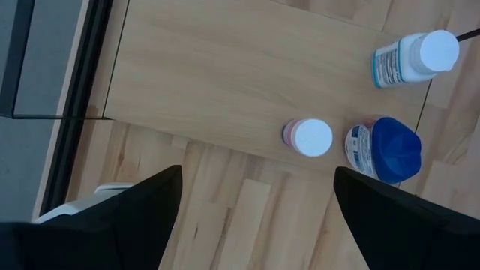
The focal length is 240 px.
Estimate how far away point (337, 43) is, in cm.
31.0
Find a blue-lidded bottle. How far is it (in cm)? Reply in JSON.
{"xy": [383, 151], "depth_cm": 23.5}
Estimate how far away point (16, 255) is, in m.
0.034
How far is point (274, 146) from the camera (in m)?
0.318
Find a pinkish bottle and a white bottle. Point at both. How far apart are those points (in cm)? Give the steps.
Pinkish bottle: at (309, 136), depth ≈ 23.9 cm
White bottle: at (415, 58), depth ≈ 23.9 cm
Gap in the image plane ≈ 13.1 cm
Depth gap = 23.9 − 23.9 = 0.0 cm
Total distance = √(gap in the image plane² + depth gap²) = √(13.1² + 0.0²) = 13.1 cm
